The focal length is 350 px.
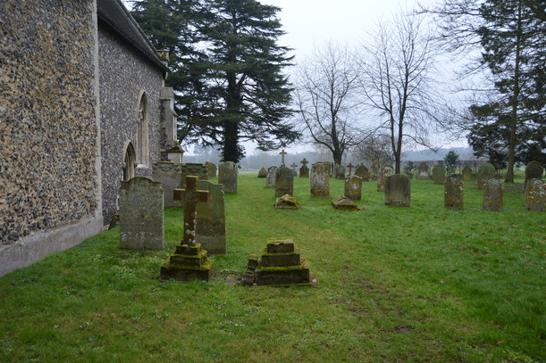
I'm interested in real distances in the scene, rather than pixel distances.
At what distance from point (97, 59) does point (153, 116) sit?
6764 mm

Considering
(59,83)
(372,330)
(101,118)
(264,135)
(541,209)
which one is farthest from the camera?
(264,135)

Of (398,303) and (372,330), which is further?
(398,303)

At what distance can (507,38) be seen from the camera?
984 cm

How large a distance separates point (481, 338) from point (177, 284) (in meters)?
4.17

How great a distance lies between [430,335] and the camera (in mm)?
4082

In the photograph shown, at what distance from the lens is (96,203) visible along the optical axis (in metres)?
9.14

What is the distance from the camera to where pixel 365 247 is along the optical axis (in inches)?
326

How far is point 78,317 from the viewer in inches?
170

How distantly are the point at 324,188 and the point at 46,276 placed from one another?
11480 millimetres

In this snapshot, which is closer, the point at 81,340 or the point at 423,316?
the point at 81,340

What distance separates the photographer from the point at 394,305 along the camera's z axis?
5026 mm

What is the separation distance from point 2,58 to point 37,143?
1.56 metres

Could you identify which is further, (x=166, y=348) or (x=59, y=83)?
(x=59, y=83)

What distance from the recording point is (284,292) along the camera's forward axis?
210 inches

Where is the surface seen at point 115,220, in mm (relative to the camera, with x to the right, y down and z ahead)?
(-4555, 1139, 10026)

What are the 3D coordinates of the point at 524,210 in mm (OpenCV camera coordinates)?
(8661, 1018, 12144)

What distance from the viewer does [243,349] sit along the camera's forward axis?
3.71m

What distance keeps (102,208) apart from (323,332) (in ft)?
26.7

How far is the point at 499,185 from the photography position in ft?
40.7

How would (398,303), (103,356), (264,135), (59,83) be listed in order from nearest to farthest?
(103,356)
(398,303)
(59,83)
(264,135)

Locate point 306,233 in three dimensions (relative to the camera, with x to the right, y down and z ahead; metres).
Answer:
(0.94, 1.44, 9.68)

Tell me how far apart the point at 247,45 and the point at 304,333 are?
27.5 m
